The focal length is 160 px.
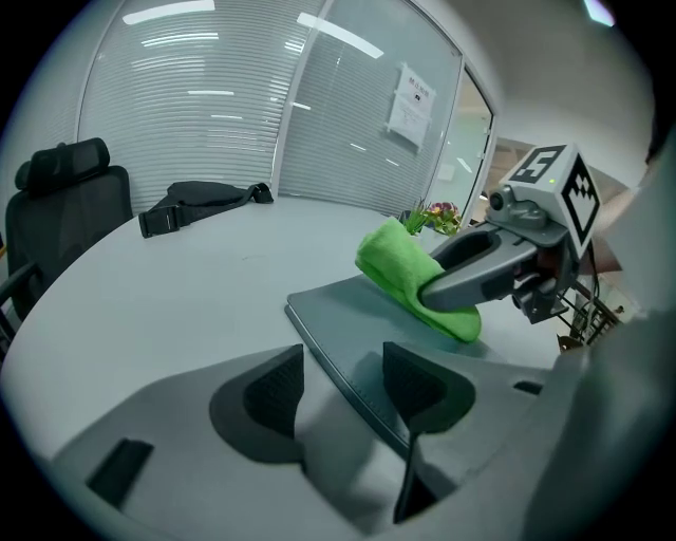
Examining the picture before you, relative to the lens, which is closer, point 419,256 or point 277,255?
point 419,256

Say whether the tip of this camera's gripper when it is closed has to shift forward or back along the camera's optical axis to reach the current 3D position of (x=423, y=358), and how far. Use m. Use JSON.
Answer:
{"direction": "back", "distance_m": 0.052}

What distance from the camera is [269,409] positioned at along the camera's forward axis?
5.4cm

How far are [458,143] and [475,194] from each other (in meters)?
0.675

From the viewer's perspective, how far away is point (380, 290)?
0.604 feet

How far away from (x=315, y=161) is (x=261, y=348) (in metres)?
0.828

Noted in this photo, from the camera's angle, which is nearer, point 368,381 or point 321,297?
point 368,381

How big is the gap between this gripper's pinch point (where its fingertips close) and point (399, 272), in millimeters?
65

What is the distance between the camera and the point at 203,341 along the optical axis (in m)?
0.091

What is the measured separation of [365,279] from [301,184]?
2.356 ft

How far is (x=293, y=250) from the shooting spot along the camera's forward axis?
0.817 feet

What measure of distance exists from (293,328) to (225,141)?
792 mm

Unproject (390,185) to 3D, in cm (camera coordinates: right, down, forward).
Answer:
(32.7, -53.6, 94.6)

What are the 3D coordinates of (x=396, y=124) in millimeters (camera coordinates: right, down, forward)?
(327, -834, 708)

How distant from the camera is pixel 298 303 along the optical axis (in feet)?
0.442

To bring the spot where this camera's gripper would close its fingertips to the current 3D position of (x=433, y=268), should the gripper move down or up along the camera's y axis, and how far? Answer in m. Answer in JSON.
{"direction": "up", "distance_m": 0.052}

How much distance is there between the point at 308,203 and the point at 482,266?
0.681 metres

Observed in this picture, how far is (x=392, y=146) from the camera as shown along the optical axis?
0.795 meters

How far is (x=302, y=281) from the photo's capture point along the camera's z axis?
18.6 centimetres

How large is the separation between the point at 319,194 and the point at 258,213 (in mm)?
483

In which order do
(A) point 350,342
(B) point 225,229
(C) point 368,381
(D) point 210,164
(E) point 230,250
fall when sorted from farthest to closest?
(D) point 210,164 > (B) point 225,229 > (E) point 230,250 > (A) point 350,342 > (C) point 368,381

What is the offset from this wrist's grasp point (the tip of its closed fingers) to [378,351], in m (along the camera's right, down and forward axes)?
(0.021, 0.011, 0.002)

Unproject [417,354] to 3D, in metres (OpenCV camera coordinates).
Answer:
(0.035, 0.039, 0.062)

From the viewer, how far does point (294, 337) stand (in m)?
0.120

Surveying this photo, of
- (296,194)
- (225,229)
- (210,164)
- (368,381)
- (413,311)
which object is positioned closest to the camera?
(368,381)

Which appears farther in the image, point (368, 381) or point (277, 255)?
point (277, 255)

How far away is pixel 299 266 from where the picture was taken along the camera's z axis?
0.213m
